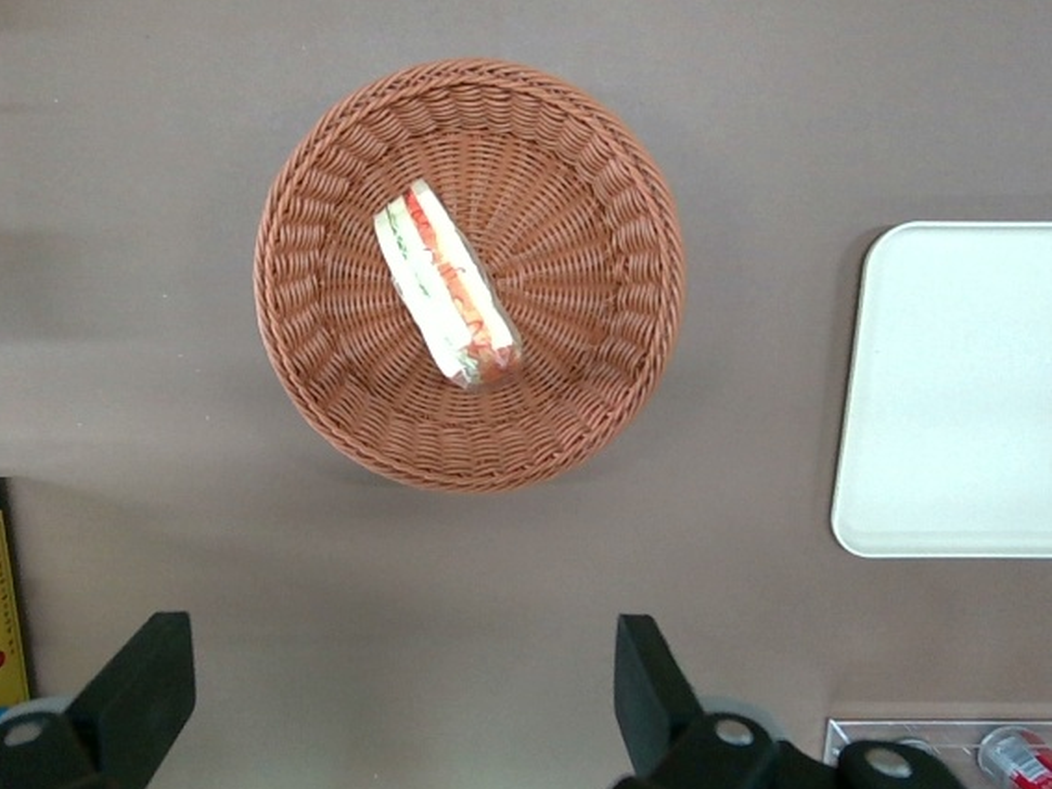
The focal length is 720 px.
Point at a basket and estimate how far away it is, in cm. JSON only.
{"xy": [607, 162], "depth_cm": 48.2}
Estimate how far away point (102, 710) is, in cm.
11.2
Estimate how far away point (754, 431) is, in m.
0.567
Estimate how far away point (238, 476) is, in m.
0.582
